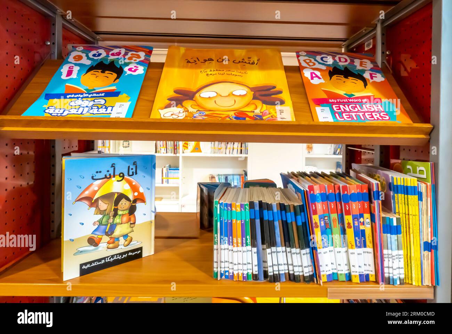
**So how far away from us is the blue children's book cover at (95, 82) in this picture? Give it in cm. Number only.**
70.5

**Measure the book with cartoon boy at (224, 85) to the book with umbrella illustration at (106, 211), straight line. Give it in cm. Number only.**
35.1

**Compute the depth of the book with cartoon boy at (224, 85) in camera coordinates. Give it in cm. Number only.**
71.9

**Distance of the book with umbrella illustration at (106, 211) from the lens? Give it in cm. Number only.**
69.9

